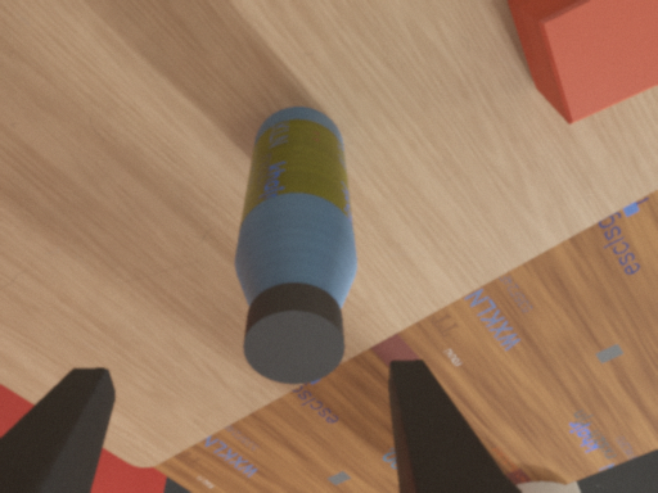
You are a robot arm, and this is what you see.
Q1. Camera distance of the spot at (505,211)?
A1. about 31.1cm

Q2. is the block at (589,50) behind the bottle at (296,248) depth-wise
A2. yep

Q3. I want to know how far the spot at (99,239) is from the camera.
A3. about 31.3cm

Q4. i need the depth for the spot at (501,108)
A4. about 27.8cm

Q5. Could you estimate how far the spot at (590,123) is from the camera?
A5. about 28.4cm

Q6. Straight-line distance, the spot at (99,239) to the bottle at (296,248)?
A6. about 16.8cm

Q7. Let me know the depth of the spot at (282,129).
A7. about 25.5cm

